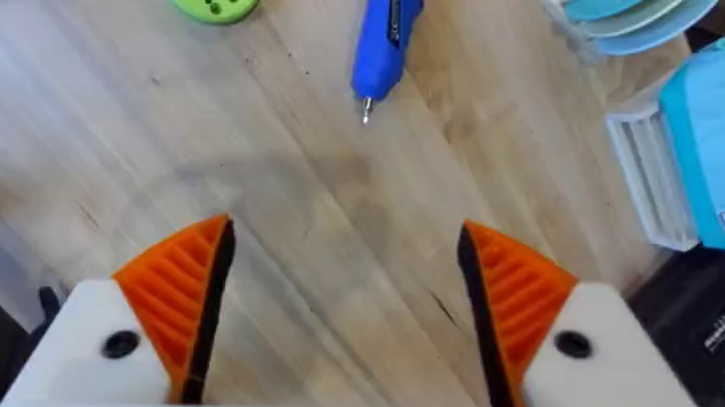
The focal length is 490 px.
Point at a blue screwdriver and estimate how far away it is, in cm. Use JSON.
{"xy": [371, 60], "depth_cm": 44.6}
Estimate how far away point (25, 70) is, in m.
0.414
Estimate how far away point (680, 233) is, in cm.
57.0
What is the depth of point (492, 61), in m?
0.517
